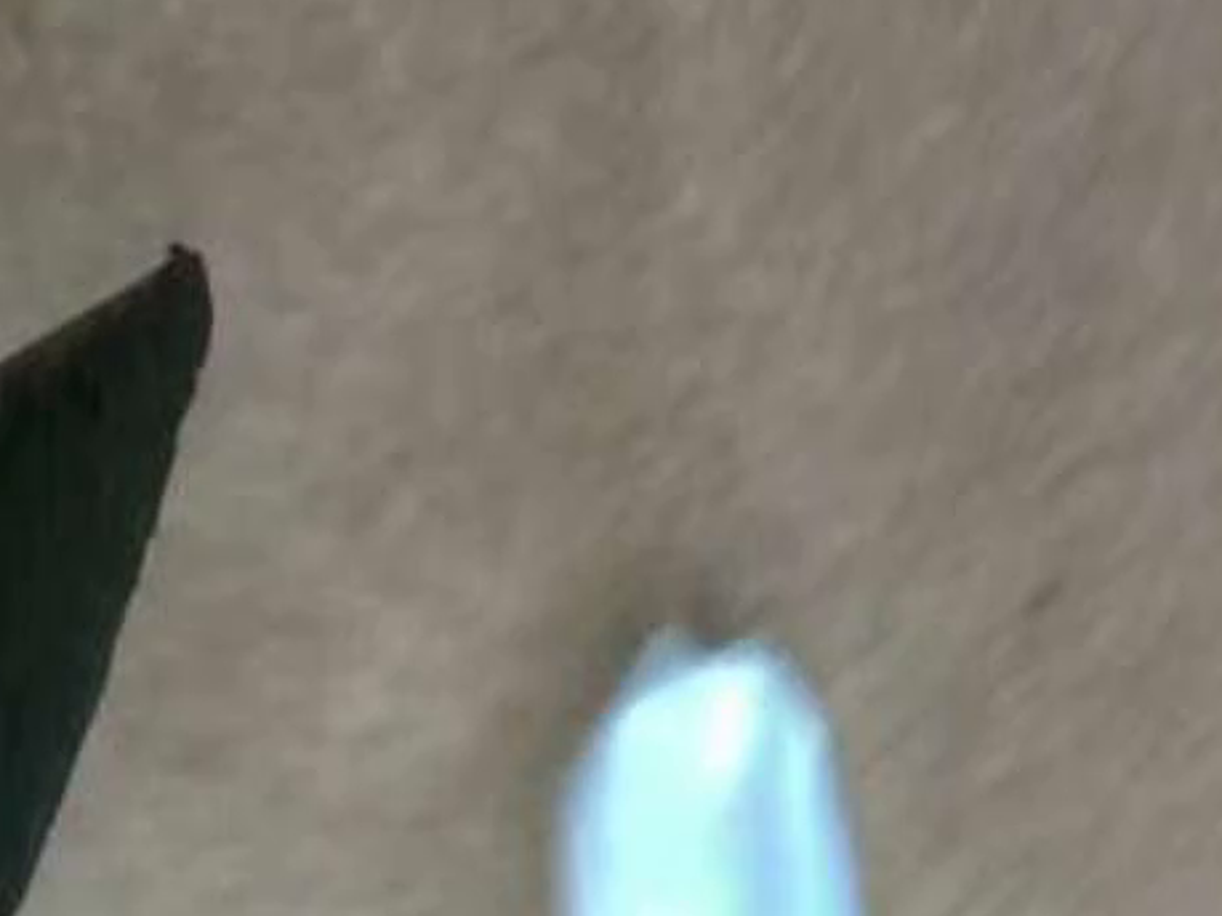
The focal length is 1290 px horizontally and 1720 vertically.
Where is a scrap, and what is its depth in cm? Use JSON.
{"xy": [717, 880], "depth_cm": 26.5}
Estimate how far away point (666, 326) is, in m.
0.279
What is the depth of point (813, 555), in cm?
28.8
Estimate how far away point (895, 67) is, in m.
0.277
